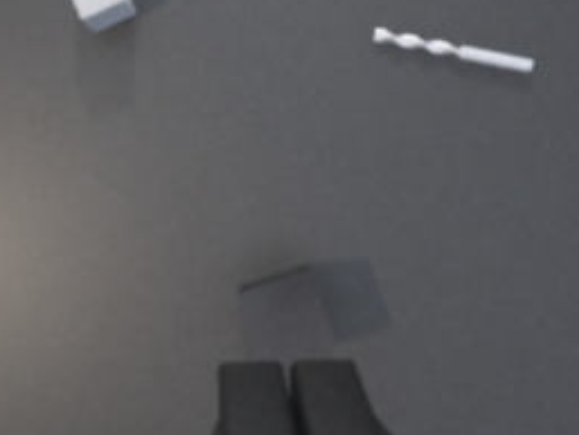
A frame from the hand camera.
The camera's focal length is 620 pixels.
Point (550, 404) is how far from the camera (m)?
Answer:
The z-distance from the camera to point (550, 404) is 0.380 m.
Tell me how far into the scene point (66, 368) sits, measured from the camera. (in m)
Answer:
Point (66, 368) is at a depth of 0.374 m.
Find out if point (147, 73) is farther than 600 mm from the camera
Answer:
No
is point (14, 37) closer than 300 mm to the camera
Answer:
No
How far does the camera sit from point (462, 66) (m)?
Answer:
The depth of point (462, 66) is 0.375 m.
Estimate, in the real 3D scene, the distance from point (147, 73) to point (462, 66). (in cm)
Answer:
The Euclidean distance from point (147, 73) to point (462, 66) measures 18.7 cm.
